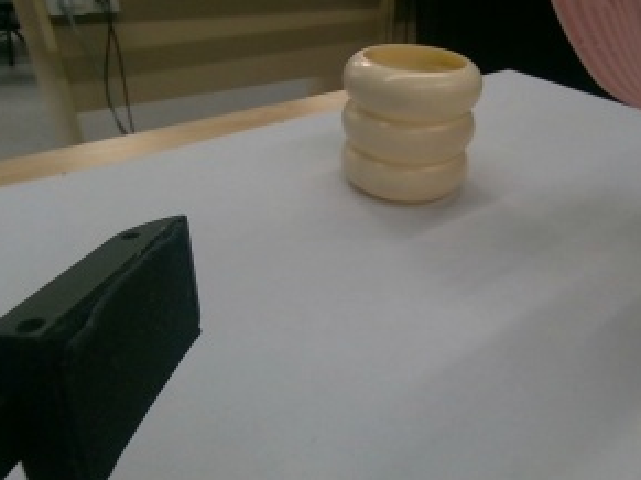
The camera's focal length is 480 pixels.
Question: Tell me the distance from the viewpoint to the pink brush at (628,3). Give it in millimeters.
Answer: Approximately 193 mm

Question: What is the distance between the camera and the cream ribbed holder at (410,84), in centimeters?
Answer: Approximately 31.5 cm

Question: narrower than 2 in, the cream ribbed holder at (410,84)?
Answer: No

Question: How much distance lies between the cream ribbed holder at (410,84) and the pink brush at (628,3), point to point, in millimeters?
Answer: Approximately 146 mm

